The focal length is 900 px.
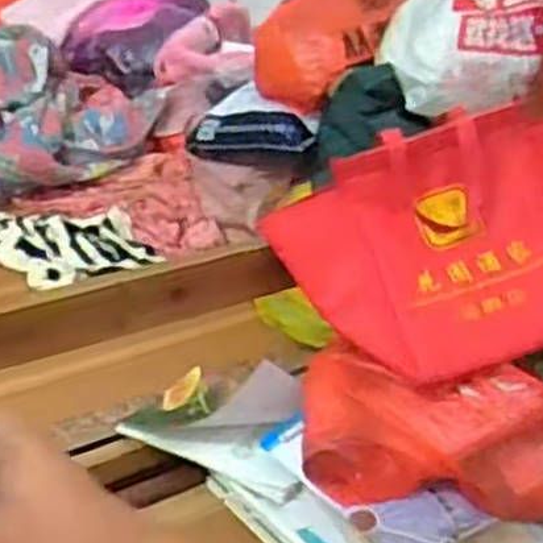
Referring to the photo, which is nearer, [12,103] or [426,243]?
[426,243]

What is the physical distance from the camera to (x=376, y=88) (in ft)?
4.004

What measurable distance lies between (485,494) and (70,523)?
0.674 m

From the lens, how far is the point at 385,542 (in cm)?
92.4

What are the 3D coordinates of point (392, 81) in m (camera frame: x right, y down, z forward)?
(0.158, -0.248, 1.213)

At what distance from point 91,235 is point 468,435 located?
776mm

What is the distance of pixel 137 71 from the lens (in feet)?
6.083

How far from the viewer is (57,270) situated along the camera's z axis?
1.393 m

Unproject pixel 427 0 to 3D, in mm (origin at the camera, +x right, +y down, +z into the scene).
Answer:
(205, -353, 1225)

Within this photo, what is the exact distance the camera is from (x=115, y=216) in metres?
1.519

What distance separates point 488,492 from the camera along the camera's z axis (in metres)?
0.953

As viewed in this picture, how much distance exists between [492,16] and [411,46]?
105 mm

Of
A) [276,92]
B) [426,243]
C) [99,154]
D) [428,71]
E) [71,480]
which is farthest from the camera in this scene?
[99,154]

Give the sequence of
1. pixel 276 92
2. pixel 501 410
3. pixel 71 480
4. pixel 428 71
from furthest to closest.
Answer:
pixel 276 92 > pixel 428 71 > pixel 501 410 > pixel 71 480

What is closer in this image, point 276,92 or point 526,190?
point 526,190

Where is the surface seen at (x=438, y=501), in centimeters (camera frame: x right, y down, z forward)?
(18.3, 25.3, 97.1)

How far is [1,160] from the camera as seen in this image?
155.9cm

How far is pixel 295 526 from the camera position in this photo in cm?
99.1

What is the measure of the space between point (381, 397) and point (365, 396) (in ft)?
0.059

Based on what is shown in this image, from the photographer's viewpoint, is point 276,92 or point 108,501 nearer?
point 108,501

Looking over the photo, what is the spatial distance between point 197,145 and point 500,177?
1.754 ft

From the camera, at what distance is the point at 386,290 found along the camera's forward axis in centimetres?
102.9

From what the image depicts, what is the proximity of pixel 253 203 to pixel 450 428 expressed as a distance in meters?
0.587
